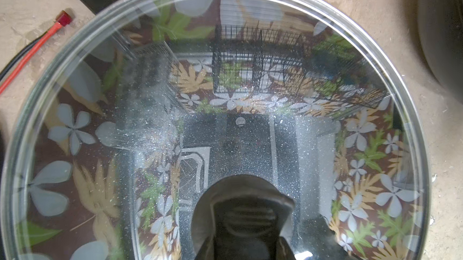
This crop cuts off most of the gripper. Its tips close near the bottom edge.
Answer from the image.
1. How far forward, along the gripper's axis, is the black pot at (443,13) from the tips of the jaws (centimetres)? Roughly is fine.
13 centimetres
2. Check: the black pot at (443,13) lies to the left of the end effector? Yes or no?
No
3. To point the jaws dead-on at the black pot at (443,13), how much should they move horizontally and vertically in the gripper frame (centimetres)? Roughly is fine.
18 centimetres right, then 12 centimetres up
